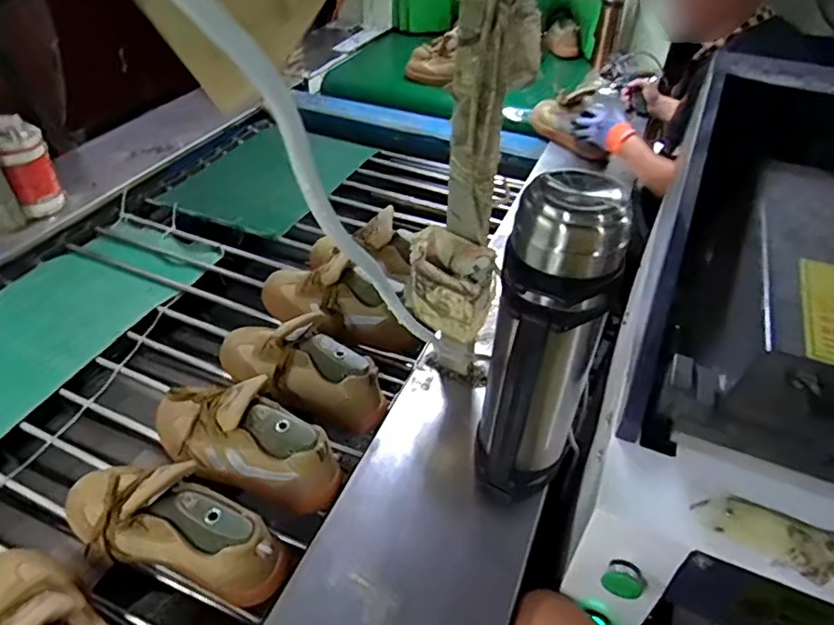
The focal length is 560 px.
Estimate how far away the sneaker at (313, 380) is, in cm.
83.9
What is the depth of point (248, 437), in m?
0.683
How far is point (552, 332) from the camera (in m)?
0.550
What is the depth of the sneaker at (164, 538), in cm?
64.6
